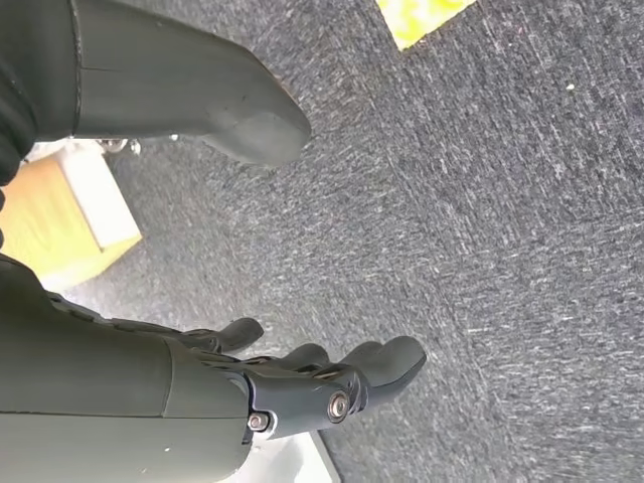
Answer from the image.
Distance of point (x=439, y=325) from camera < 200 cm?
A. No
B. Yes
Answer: B
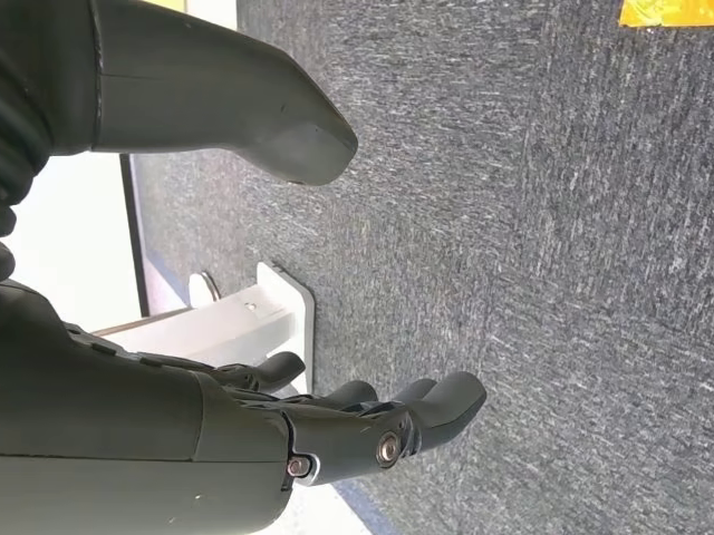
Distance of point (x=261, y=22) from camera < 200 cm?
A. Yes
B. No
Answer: A
